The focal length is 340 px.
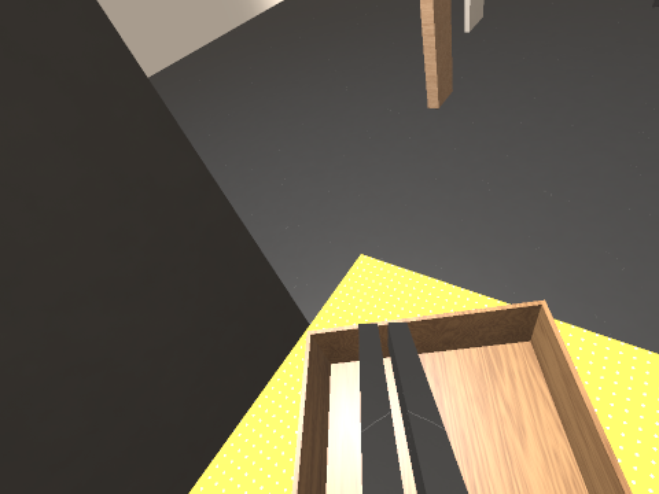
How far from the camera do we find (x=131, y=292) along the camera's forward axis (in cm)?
43.1

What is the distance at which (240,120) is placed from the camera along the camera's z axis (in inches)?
103.79

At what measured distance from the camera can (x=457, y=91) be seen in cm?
207.3

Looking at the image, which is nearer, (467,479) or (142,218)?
(467,479)

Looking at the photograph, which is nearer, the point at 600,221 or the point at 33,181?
the point at 33,181

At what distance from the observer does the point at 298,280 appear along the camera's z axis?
1.413 m

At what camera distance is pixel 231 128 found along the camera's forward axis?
258.2cm

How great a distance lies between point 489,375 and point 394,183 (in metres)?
1.479

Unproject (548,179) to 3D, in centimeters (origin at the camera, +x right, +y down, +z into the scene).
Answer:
(93.9, -29.0, 138.5)

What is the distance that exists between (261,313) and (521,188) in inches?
49.97

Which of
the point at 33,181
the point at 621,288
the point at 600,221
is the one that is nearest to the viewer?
the point at 33,181

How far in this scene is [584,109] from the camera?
5.325 ft

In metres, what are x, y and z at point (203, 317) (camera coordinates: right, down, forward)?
(-0.181, 0.104, 0.524)

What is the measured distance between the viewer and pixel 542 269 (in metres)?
1.121

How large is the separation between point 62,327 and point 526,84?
2.342 m

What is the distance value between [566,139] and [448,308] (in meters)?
1.679

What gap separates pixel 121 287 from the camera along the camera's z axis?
42.0 centimetres
